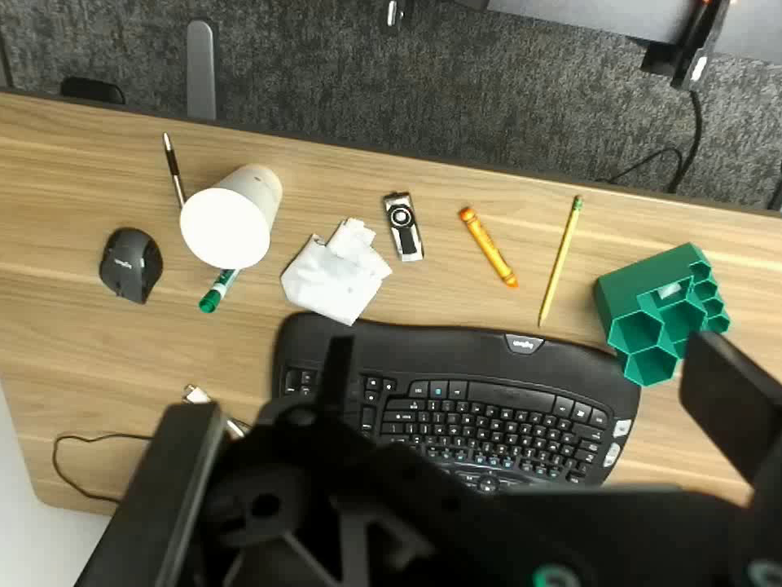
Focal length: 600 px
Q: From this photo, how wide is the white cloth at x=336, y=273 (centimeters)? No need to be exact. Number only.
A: 10
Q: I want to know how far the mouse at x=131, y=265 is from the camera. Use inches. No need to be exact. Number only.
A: 28
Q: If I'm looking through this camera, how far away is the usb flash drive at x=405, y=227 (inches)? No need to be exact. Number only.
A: 27
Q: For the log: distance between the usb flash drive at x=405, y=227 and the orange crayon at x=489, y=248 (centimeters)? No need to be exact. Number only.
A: 10
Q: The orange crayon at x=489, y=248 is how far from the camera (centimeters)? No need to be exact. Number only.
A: 68
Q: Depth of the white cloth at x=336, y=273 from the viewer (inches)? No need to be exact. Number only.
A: 28
